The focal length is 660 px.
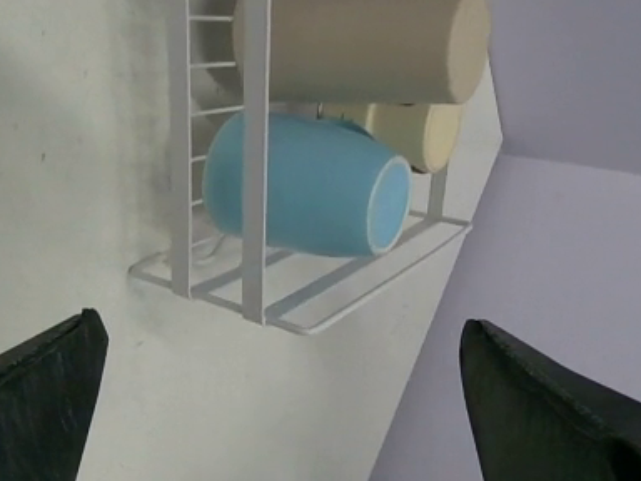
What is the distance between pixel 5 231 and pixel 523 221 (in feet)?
2.83

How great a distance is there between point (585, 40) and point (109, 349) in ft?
2.32

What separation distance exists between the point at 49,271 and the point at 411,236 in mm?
285

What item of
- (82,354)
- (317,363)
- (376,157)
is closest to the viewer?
(82,354)

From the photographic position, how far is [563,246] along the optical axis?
3.297 feet

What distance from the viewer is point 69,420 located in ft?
0.42

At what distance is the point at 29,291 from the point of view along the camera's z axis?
35.1 cm

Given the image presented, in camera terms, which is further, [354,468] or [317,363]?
[354,468]

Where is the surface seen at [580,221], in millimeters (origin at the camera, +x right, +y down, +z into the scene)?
(401, -29, 1016)

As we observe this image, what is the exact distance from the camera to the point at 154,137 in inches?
15.98

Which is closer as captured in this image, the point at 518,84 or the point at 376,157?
the point at 376,157

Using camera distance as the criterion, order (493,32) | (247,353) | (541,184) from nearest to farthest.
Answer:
(247,353) → (493,32) → (541,184)

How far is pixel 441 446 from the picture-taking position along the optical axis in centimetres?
92.2

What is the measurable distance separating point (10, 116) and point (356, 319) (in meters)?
0.48

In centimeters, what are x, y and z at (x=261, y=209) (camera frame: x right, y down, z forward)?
(-3.1, -1.6, 33.7)

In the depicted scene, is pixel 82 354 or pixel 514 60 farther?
pixel 514 60

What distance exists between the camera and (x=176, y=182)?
369mm

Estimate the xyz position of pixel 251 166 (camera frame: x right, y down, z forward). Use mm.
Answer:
(-35, -38, 332)

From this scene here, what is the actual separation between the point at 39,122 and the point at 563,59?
738mm

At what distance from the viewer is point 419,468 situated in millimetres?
916

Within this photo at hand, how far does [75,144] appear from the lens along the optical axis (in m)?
0.36

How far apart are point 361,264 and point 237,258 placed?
10.3 centimetres

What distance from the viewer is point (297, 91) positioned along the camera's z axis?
1.256ft
